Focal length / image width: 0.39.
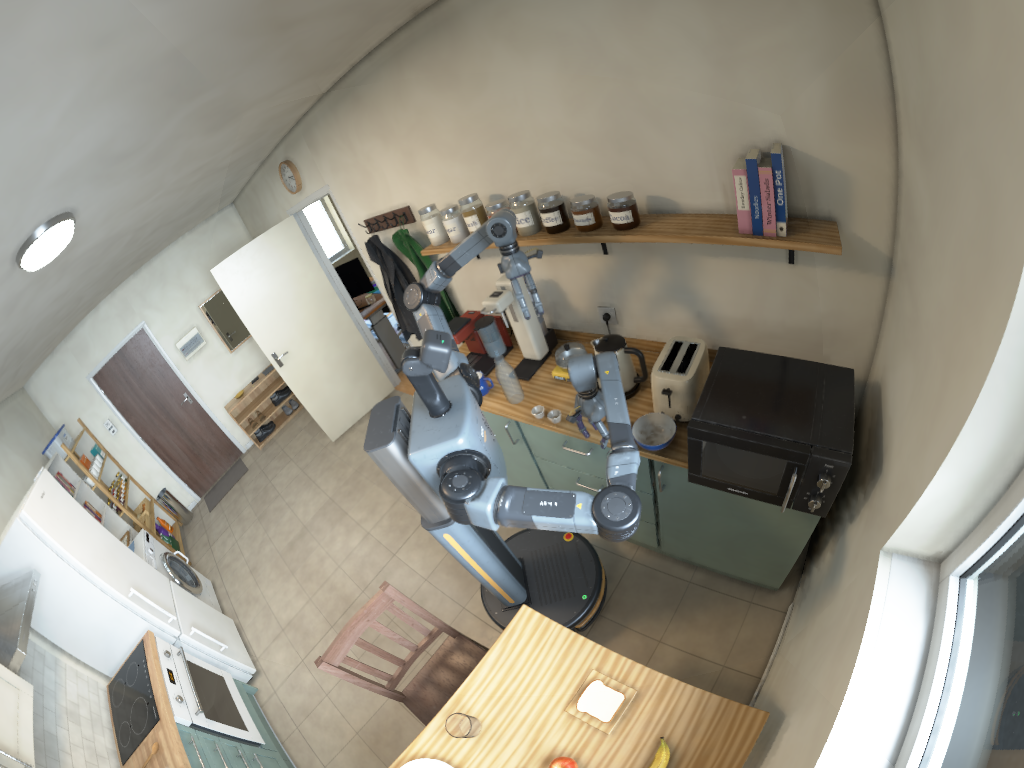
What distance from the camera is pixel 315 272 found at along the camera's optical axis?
3.06 m

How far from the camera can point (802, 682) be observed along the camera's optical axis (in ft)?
2.13

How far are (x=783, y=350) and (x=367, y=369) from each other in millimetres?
3417

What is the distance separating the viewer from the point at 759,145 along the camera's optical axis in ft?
2.75

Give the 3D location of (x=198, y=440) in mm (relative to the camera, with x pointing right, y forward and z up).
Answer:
(-3702, 3639, -667)

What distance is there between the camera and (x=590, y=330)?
1793 millimetres

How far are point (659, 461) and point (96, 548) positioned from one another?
293.1cm

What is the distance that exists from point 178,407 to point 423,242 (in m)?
3.73

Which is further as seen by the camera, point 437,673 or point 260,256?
point 260,256

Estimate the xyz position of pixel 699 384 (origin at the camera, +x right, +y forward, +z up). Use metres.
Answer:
(0.634, 1.243, -0.002)

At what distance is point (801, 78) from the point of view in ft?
2.04

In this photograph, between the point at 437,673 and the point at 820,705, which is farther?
the point at 437,673

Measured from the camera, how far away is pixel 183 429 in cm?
347.9

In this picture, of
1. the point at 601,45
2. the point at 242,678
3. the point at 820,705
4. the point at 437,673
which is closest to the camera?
the point at 820,705

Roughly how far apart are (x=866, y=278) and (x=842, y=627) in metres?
1.00

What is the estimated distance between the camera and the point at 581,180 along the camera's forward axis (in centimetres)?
129.0

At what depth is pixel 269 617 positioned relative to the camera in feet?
7.13

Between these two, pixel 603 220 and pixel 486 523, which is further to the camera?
pixel 603 220

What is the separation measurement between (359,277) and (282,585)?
2940 mm

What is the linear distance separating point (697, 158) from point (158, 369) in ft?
16.44

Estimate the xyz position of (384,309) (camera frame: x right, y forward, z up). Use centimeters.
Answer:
(-151.6, 450.4, 88.6)

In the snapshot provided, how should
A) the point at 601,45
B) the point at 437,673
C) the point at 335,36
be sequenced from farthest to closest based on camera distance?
the point at 437,673, the point at 335,36, the point at 601,45

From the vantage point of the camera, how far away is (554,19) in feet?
2.88
